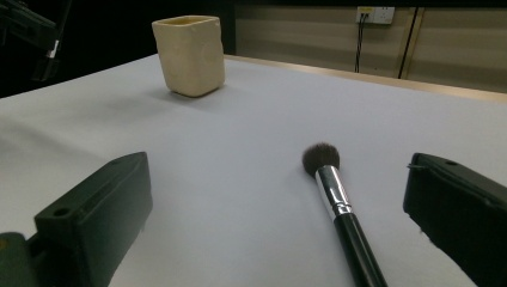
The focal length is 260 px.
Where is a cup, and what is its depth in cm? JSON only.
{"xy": [187, 34], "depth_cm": 35.6}
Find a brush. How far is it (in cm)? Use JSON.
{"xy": [321, 157], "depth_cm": 23.0}
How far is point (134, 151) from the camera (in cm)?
29.3
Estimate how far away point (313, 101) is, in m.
0.380
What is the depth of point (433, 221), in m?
0.077
